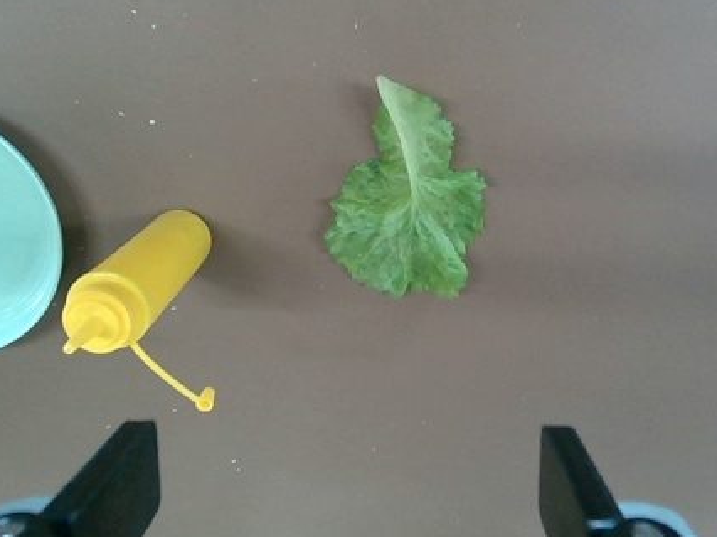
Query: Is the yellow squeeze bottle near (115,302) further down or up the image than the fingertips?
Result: up
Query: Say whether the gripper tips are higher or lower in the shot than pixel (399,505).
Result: higher
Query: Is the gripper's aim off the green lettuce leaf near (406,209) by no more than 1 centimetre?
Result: no
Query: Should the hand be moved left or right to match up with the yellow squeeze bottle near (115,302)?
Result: left
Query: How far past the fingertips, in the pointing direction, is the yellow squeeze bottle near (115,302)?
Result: 19.2 centimetres
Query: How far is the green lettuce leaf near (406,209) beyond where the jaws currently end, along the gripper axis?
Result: 31.3 centimetres
